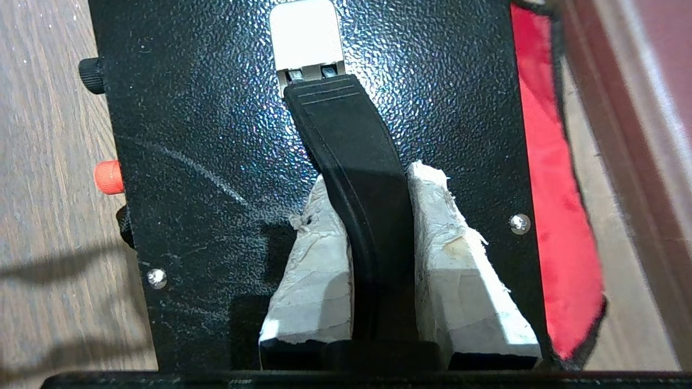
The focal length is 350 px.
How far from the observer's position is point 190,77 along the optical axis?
0.381ft

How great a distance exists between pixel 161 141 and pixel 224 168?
0.023 metres

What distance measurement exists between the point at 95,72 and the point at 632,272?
463mm

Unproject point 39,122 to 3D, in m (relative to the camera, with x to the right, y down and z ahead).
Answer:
(-0.348, -0.085, 0.391)

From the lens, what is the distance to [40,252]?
37.4cm

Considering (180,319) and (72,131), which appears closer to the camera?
(180,319)

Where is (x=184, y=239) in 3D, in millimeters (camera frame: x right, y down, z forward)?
(-55, 14, 117)

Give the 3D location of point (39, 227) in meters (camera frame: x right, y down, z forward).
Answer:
(-0.335, 0.033, 0.377)

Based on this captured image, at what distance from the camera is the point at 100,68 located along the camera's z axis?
116mm

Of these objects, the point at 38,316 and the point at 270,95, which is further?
the point at 38,316

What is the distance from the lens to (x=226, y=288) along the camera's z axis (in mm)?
117

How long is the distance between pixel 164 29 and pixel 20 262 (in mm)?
407

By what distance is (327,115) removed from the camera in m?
0.107

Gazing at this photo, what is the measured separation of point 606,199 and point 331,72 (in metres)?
0.367

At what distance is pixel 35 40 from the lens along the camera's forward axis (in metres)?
0.402

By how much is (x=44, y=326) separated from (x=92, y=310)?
0.168 ft

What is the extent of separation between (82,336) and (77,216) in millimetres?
127

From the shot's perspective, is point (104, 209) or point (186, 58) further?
point (104, 209)

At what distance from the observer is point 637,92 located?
0.306 m

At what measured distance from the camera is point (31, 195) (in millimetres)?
381

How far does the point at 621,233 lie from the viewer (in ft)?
1.168
